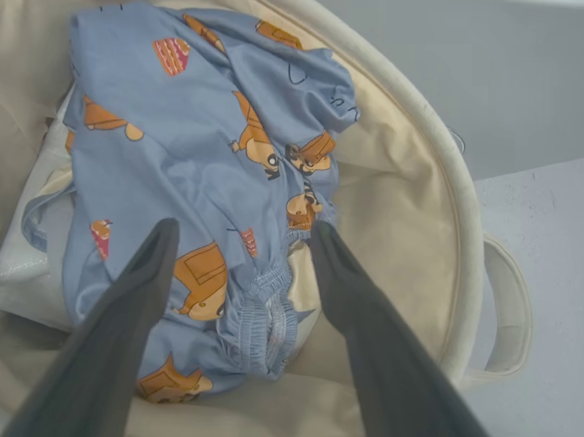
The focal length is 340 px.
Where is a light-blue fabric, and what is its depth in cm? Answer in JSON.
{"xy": [173, 174], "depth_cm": 16.1}
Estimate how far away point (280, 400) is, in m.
0.202
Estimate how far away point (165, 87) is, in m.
0.165
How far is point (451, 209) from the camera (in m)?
0.213
